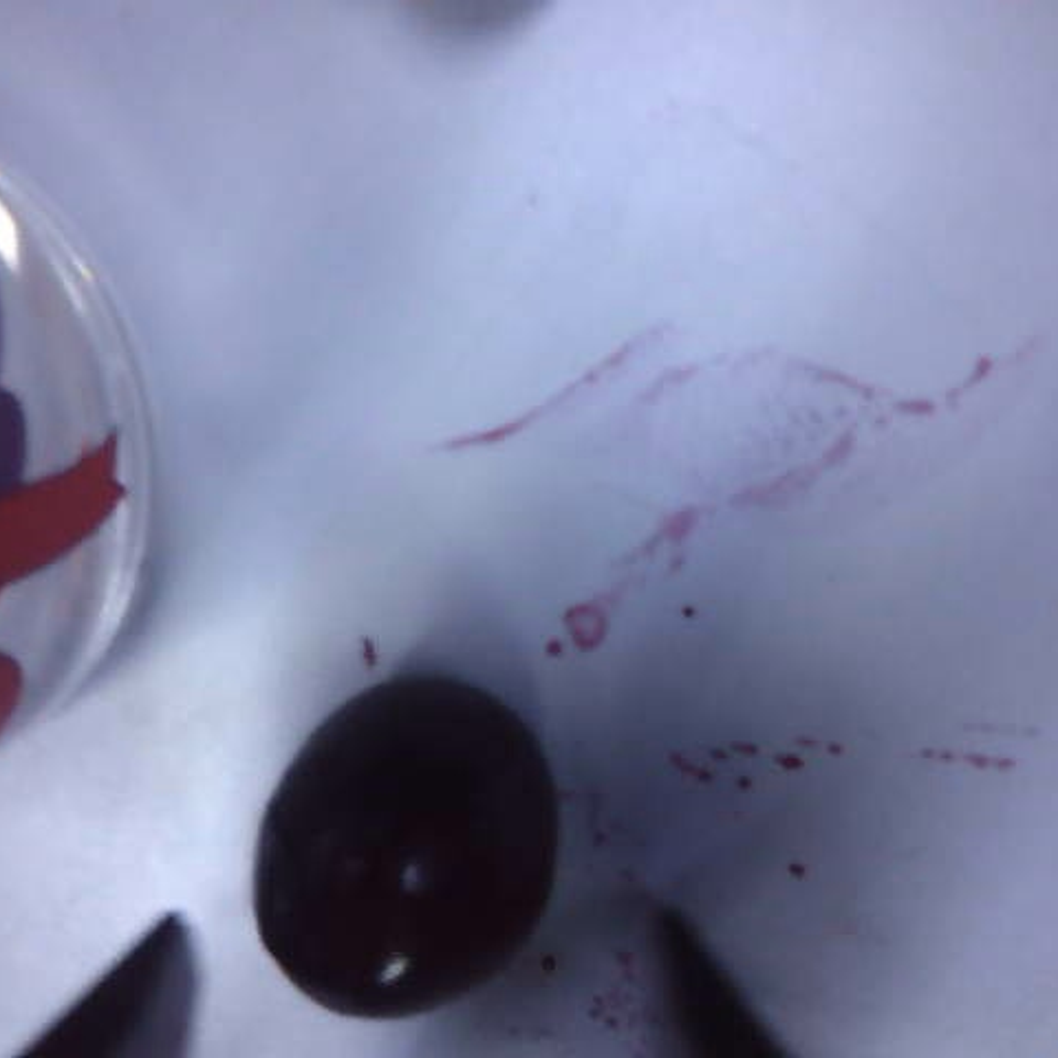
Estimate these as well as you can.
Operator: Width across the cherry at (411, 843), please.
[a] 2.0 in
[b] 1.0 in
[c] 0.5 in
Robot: b
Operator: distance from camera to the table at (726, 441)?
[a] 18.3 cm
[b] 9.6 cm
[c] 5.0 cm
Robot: b
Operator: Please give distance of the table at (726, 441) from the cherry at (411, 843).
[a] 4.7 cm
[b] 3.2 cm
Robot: a
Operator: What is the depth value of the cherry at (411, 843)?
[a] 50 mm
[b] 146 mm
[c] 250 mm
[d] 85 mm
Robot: d
